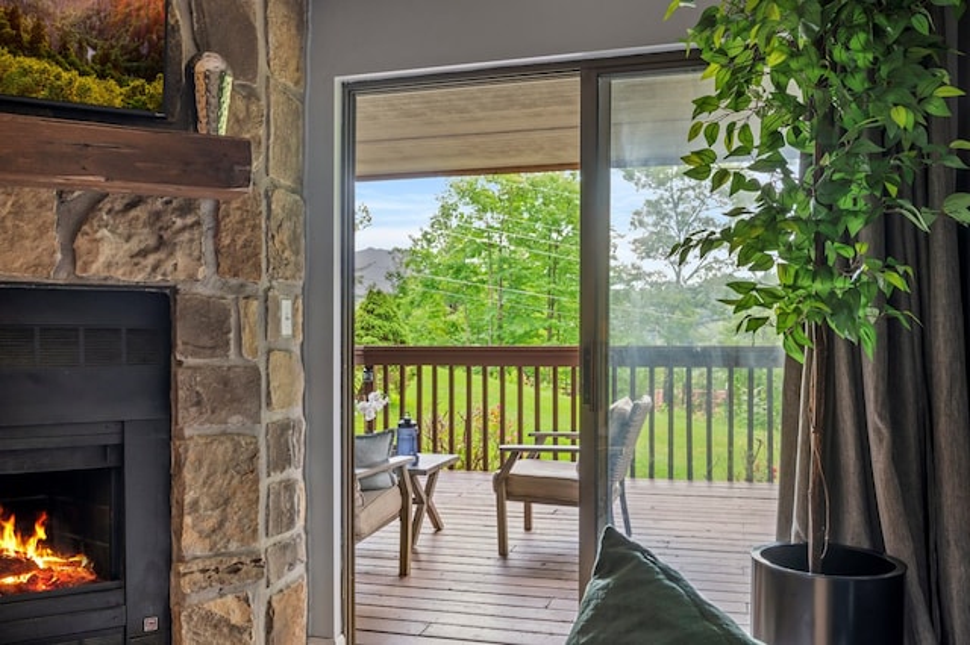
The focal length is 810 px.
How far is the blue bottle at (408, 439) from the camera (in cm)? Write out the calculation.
Edges: (407, 415), (414, 464)
Real size: about 28.2 cm
Size in pixels = sqrt((414 - 407)^2 + (464 - 415)^2) = 49 px
Distance = focal length * real size / size in pixels = 810 * 28.2 / 49 = 466.2 cm
